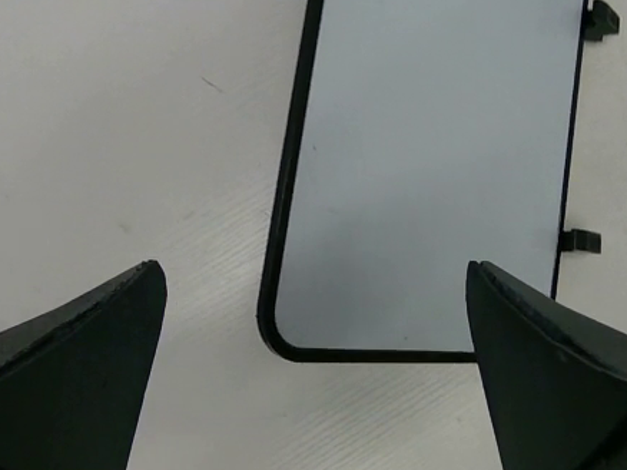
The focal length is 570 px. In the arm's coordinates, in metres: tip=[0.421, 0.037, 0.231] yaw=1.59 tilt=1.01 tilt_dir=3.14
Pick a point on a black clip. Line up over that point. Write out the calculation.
Black clip: pixel (601, 22)
Where the gripper would land: (320, 277)
Gap right in the image: about 0.172 m
Gap up in the image: about 0.159 m
Image right, in the arm's axes = (cos(yaw), sin(yaw)) = (cos(1.59), sin(1.59)) = (-0.019, 1.000)
Image up, in the arm's axes = (-sin(yaw), cos(yaw)) = (-1.000, -0.019)
Move = gap right * image right + gap up * image up = 0.172 * (-0.019, 1.000) + 0.159 * (-1.000, -0.019) = (-0.162, 0.169) m
New position = tip + move = (0.421, 0.037) + (-0.162, 0.169) = (0.259, 0.206) m
Length of the move = sqrt((-0.162)^2 + 0.169^2) = 0.234 m
Already lined up (within 0.02 m)? 0.234 >= 0.02, so no
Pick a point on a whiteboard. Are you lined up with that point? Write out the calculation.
Whiteboard: pixel (427, 154)
Where the gripper would land: (320, 277)
Gap right in the image: about 0.049 m
Gap up in the image: about 0.057 m
Image right, in the arm's axes = (cos(yaw), sin(yaw)) = (cos(1.59), sin(1.59)) = (-0.019, 1.000)
Image up, in the arm's axes = (-sin(yaw), cos(yaw)) = (-1.000, -0.019)
Move = gap right * image right + gap up * image up = 0.049 * (-0.019, 1.000) + 0.057 * (-1.000, -0.019) = (-0.058, 0.048) m
New position = tip + move = (0.421, 0.037) + (-0.058, 0.048) = (0.363, 0.085) m
Length of the move = sqrt((-0.058)^2 + 0.048^2) = 0.075 m
Lined up (within 0.02 m)? 0.075 >= 0.02, so no
